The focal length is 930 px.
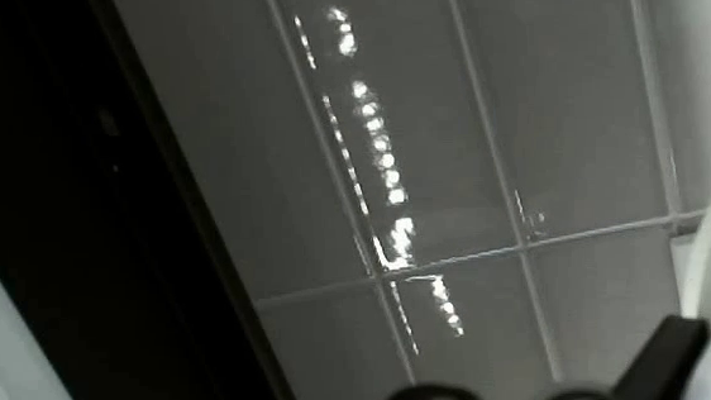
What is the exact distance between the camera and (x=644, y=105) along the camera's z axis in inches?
21.66

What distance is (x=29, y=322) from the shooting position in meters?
0.446

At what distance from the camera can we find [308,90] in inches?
22.96

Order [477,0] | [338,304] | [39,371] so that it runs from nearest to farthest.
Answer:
[39,371]
[477,0]
[338,304]

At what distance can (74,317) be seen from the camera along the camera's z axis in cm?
49.2

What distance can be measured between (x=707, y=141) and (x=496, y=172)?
0.438 ft

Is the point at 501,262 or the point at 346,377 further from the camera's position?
the point at 346,377

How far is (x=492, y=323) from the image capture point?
63.5 centimetres

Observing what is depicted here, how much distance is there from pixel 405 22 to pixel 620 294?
0.230m

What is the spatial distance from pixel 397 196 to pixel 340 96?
0.074m

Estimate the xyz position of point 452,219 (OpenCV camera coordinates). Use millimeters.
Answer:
(63, 13, 606)

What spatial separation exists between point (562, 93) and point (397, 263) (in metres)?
0.161

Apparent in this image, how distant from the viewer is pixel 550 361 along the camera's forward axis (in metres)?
0.641

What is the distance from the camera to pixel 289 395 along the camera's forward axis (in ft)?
2.228

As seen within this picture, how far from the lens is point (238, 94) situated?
0.592 meters

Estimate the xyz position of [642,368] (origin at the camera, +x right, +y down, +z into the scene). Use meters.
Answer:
(0.043, 0.025, 0.134)

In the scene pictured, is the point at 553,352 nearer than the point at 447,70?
No

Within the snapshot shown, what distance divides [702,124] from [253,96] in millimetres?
275

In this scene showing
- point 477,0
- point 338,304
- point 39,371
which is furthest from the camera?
point 338,304

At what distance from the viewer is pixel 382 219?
2.015ft

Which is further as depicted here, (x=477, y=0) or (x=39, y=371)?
(x=477, y=0)

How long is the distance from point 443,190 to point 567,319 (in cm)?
12.8

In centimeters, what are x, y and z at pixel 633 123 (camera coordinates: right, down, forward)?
(17.0, -4.8, 55.6)
